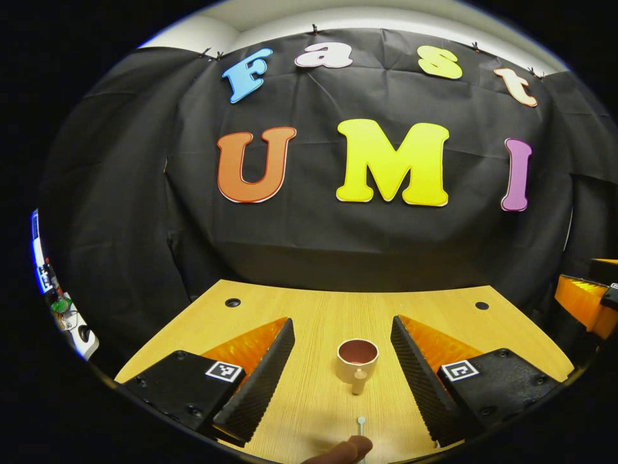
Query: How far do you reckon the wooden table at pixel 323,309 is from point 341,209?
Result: Roughly 33.3 centimeters
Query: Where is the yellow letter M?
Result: The yellow M is on the black curtain, between the orange U and the purple I.
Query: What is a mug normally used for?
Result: It is normally used for drinking beverages such as coffee or tea.
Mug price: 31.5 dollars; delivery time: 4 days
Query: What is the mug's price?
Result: The mug's price is 31.5 dollars.
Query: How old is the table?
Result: Can't tell from the photo.
